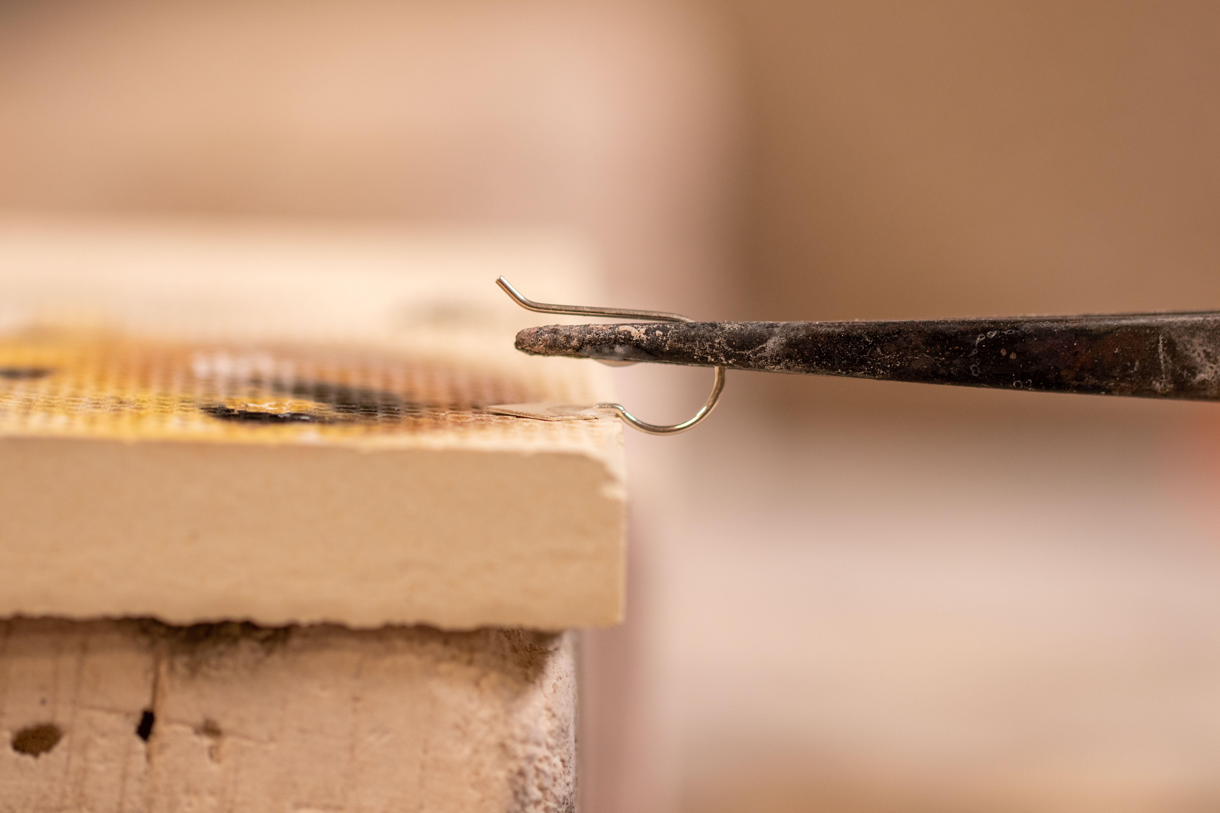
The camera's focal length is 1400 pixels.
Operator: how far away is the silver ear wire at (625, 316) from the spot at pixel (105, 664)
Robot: roughly 4.3 cm
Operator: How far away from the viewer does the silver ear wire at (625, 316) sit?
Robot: roughly 10.4 cm
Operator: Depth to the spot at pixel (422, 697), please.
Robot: roughly 8.9 cm
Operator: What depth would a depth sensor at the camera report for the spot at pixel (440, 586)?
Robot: roughly 8.6 cm
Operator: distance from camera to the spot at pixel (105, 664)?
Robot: roughly 8.9 cm
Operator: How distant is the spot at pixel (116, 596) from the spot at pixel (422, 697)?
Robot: roughly 2.0 cm
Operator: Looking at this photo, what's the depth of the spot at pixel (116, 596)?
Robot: roughly 8.5 cm
